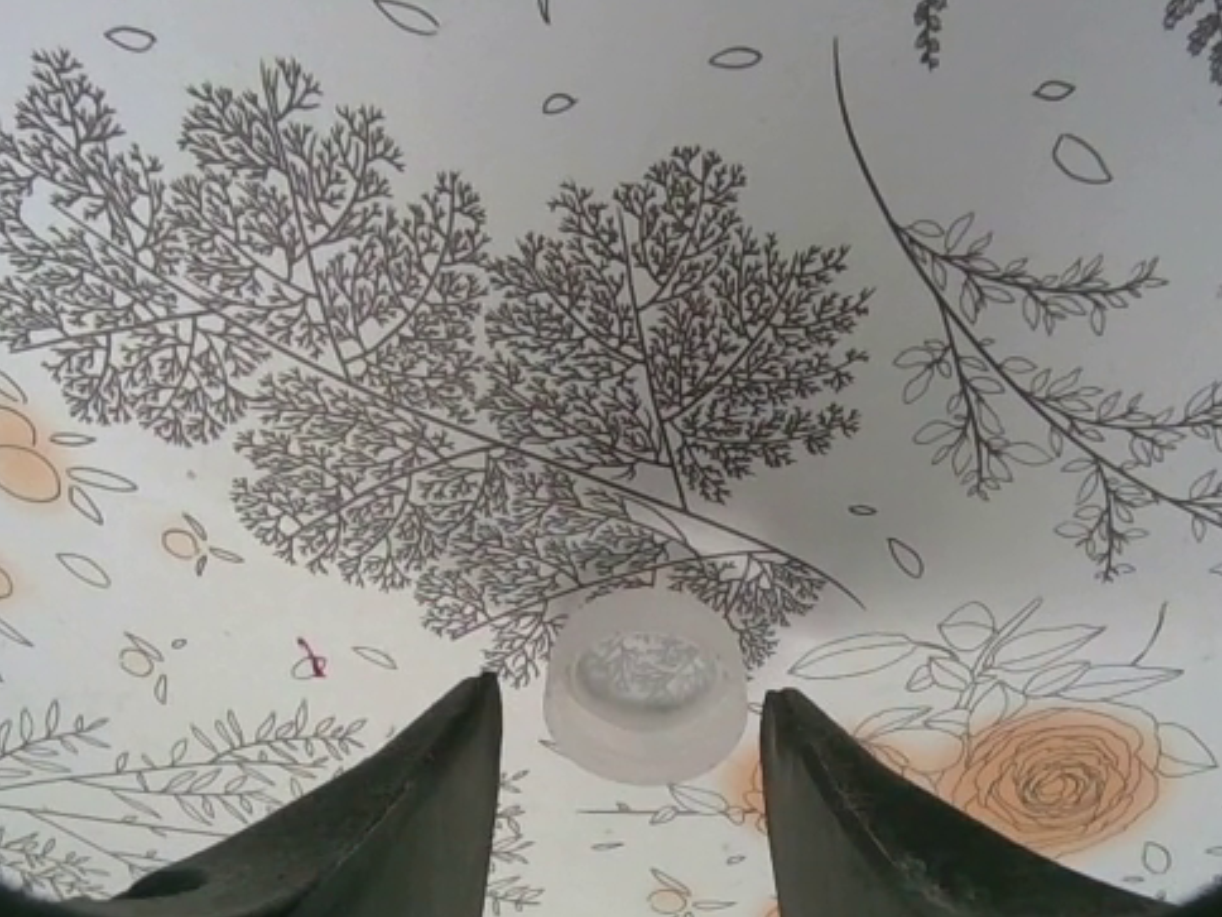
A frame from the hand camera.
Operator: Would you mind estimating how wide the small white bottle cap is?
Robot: 1.3 inches.
